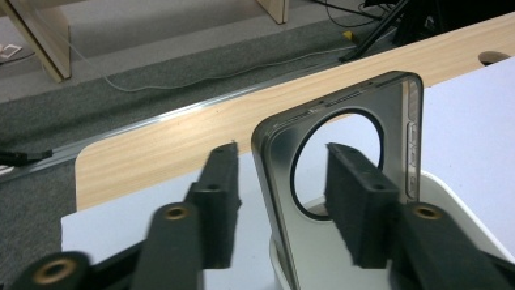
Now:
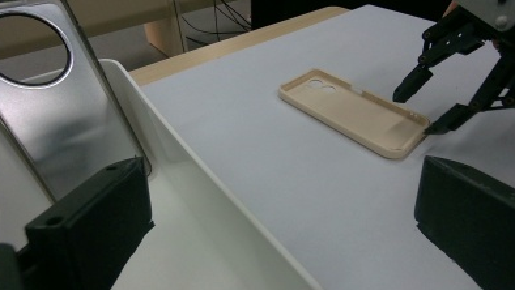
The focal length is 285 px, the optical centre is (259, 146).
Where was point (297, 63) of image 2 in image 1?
out of view
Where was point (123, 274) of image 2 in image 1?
out of view
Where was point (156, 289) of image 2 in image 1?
out of view
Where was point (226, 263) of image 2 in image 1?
out of view
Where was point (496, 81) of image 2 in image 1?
out of view
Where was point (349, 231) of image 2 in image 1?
out of view
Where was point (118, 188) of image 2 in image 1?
on the gripper
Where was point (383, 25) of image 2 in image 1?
out of view
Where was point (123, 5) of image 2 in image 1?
out of view
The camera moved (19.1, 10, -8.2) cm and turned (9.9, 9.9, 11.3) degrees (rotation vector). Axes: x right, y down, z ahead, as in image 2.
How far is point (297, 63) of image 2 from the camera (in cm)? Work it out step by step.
Same point in image 1: out of view, so can't triangulate
Depth by eye ≈ 43.3 cm
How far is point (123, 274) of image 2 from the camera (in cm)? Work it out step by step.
Same point in image 1: out of view, so can't triangulate
Depth by eye ≈ 19.9 cm
